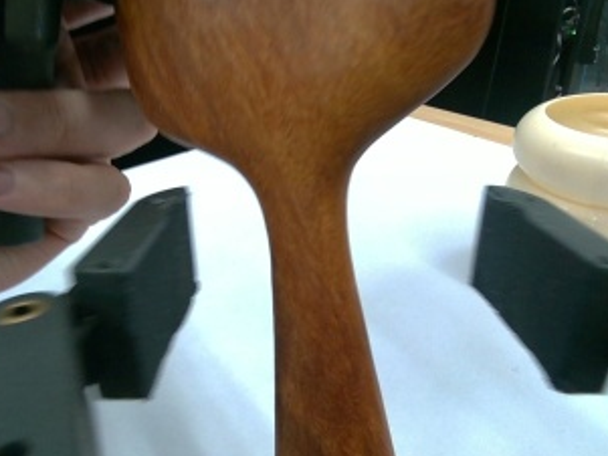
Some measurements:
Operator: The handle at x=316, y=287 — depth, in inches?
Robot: About 3.6 inches
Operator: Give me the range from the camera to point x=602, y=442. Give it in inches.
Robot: About 7.2 inches
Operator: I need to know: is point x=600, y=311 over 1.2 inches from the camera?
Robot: Yes
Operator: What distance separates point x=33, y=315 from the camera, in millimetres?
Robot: About 68 millimetres
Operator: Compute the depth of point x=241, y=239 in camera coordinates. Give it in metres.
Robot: About 0.338 metres
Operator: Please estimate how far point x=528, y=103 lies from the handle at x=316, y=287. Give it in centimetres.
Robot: About 157.2 centimetres
